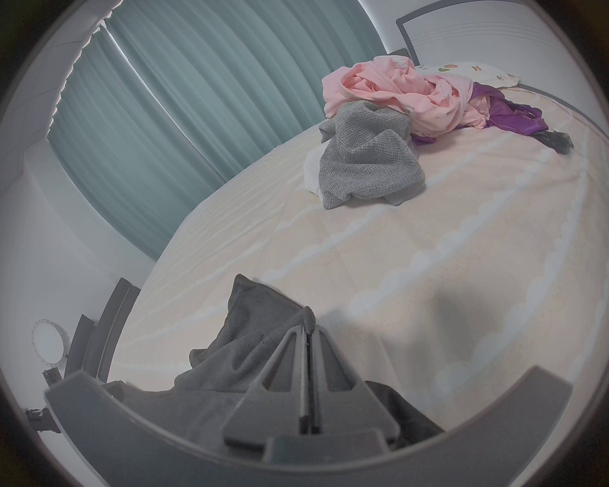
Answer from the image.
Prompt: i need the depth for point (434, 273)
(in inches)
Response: 4.0 in

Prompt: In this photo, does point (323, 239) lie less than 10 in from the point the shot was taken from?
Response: yes

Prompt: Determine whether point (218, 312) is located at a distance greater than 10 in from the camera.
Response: no

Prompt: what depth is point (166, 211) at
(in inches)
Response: 54.4 in

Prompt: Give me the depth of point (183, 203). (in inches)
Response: 53.3 in

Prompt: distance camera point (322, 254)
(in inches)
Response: 6.7 in

